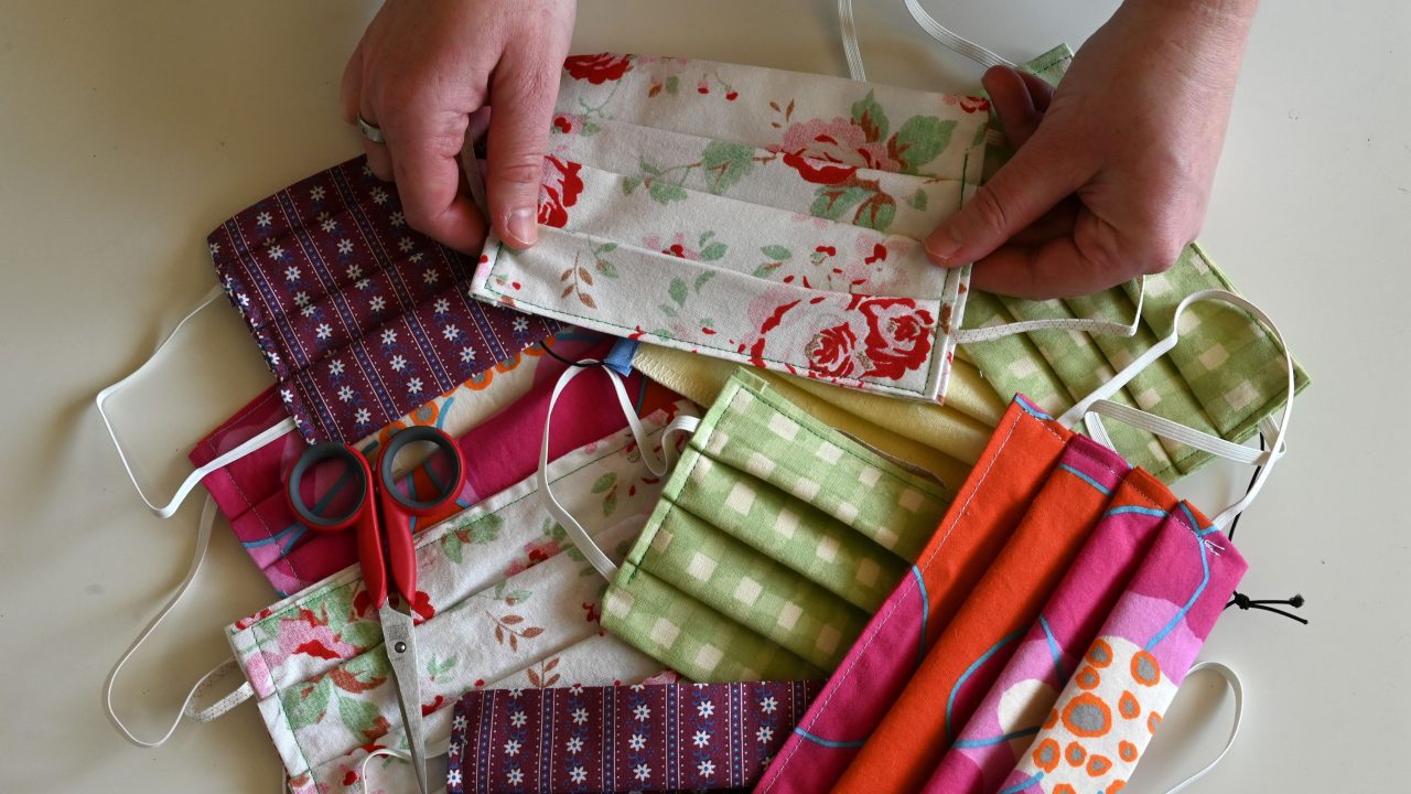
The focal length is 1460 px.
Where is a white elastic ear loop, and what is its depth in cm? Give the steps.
Pixel: (205, 679)
Edge pixels: (160, 744), (211, 499)
Apparent size = sqrt((211 - 160)**2 + (744 - 499)**2) = 250 px
Physical size ~ 9.8 cm
Depth = focal length * physical size / apparent size = 1460 * 9.8 / 250 = 57.2 cm
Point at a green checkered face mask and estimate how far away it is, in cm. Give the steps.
Pixel: (767, 544)
Edge pixels: (621, 637), (892, 460)
Apparent size = sqrt((892 - 621)**2 + (637 - 460)**2) = 324 px
Physical size ~ 12.6 cm
Depth = focal length * physical size / apparent size = 1460 * 12.6 / 324 = 56.8 cm
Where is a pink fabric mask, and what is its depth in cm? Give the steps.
Pixel: (483, 461)
Edge pixels: (225, 512), (665, 388)
Apparent size = sqrt((665 - 225)**2 + (512 - 388)**2) = 457 px
Physical size ~ 18.5 cm
Depth = focal length * physical size / apparent size = 1460 * 18.5 / 457 = 59.1 cm
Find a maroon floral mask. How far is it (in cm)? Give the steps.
Pixel: (358, 302)
Edge pixels: (226, 221), (474, 373)
Apparent size = sqrt((474 - 226)**2 + (373 - 221)**2) = 291 px
Physical size ~ 11.9 cm
Depth = focal length * physical size / apparent size = 1460 * 11.9 / 291 = 59.7 cm
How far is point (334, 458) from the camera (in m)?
0.58
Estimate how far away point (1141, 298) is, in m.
0.57
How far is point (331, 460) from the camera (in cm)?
58.6
